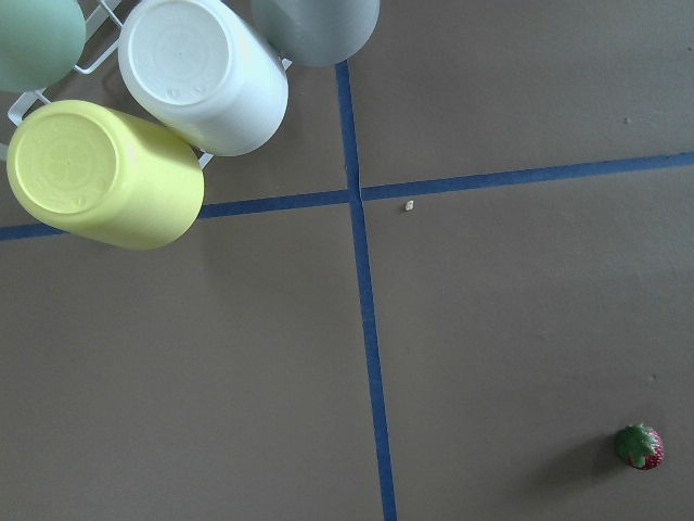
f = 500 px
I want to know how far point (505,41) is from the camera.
about 0.371 metres
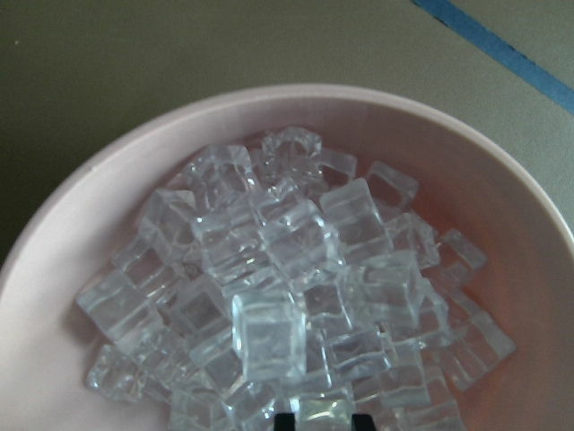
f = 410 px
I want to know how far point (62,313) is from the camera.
about 0.156 metres
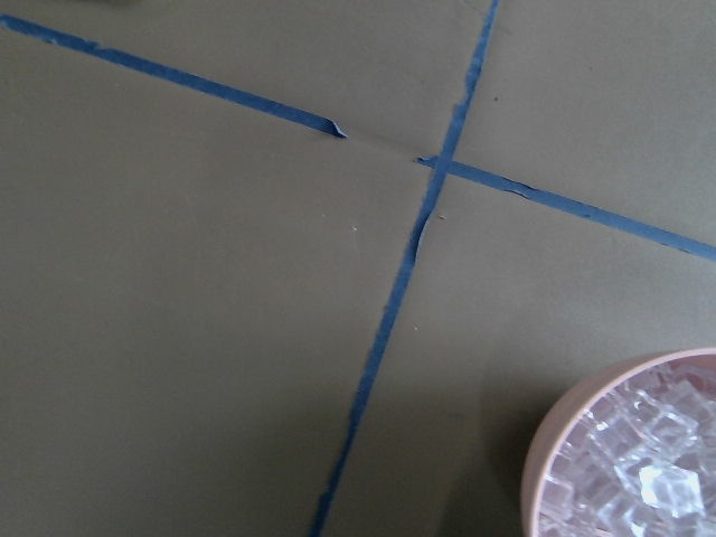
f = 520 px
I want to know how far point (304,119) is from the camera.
about 0.373 metres
